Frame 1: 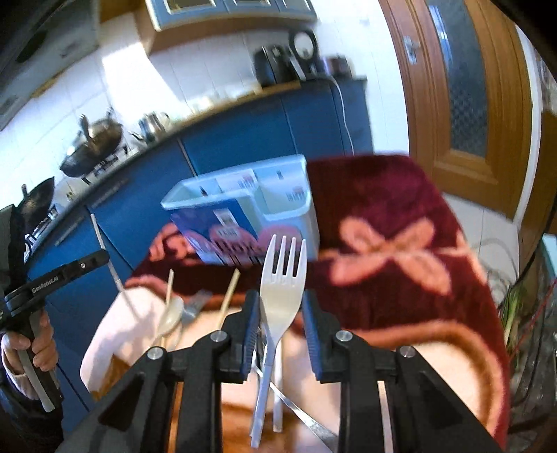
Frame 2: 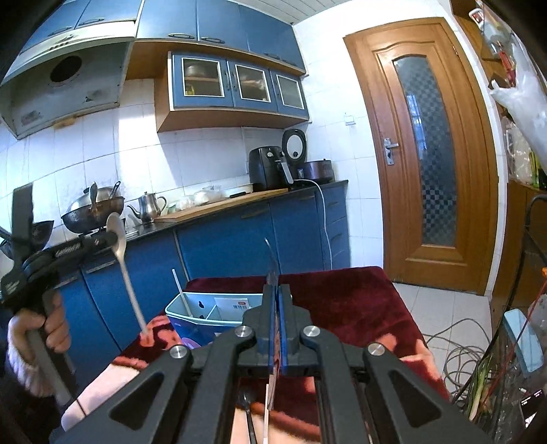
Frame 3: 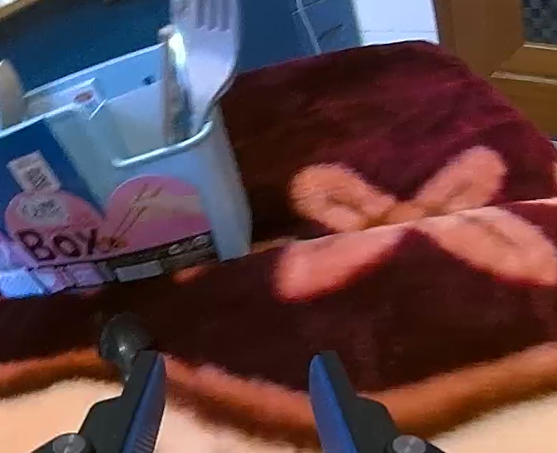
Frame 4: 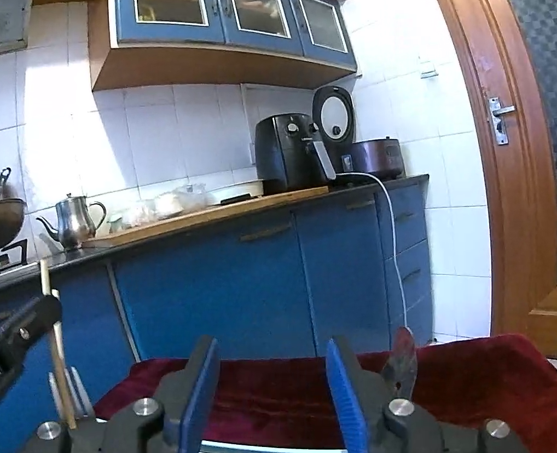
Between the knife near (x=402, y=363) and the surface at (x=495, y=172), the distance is 50 inches.
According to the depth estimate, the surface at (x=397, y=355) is 5 inches from the camera.
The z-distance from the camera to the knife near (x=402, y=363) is 4 inches.
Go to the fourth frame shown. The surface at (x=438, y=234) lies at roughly 53 inches from the camera.
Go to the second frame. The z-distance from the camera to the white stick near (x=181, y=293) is 13 inches.
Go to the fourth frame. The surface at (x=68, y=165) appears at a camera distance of 36 inches.
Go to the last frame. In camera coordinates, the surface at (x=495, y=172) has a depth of 42 inches.
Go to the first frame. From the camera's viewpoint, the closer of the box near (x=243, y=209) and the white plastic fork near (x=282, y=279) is the white plastic fork.
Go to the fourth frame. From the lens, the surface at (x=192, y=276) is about 26 inches away.
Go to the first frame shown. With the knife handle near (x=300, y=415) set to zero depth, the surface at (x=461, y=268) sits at 2 inches.
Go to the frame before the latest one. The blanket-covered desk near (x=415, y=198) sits 10 inches from the camera.
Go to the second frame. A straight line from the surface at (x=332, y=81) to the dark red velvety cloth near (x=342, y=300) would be 62 inches long.
